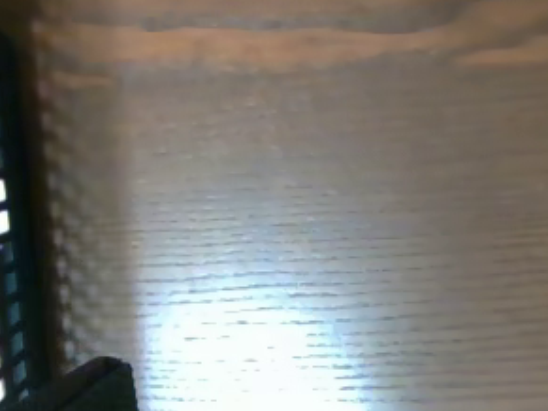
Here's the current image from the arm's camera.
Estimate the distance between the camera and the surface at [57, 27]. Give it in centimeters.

The estimated depth of the surface at [57, 27] from the camera is 25.8 centimeters.

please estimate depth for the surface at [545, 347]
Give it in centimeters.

The surface at [545, 347] is at a depth of 24.2 centimeters.

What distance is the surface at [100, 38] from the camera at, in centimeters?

The depth of the surface at [100, 38] is 25.5 centimeters.

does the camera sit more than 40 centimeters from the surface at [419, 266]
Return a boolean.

false

